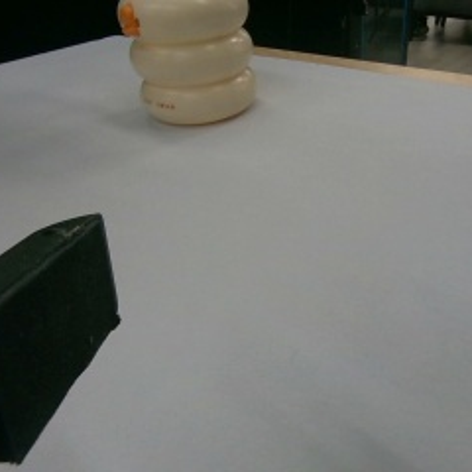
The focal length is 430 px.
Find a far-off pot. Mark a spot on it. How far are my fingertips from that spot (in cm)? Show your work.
Where the fingertips would meet: at (328, 260), depth ≈ 11.2 cm
Far-off pot: at (191, 59), depth ≈ 32.8 cm
Forward = object depth - fingertip depth = 32.8 - 11.2 = 21.6 cm
Right of the fingertips ≈ -8.8 cm
Down from the fingertips ≈ -14.2 cm
Straight-line distance = √(forward² + right² + down²) = √(21.6² + (-8.8)² + (-14.2)²) = 27.3 cm
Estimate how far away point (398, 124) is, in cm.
34.1
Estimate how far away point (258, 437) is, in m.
0.142
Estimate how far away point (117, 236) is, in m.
0.241
